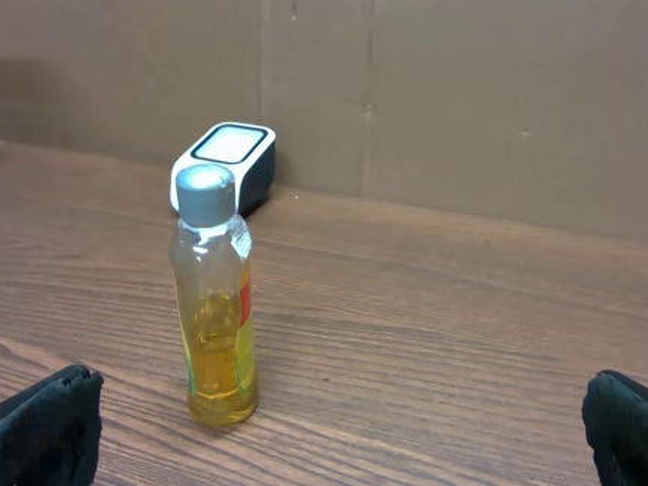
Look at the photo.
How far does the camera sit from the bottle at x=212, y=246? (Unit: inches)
Its depth is about 10.4 in.
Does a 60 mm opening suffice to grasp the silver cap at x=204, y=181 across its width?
yes
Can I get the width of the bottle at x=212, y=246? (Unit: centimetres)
I'd put it at 4.0 cm.
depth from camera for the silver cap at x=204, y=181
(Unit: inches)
Approximately 10.0 in.
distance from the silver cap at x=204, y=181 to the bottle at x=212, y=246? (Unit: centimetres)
The distance is about 3.6 cm.
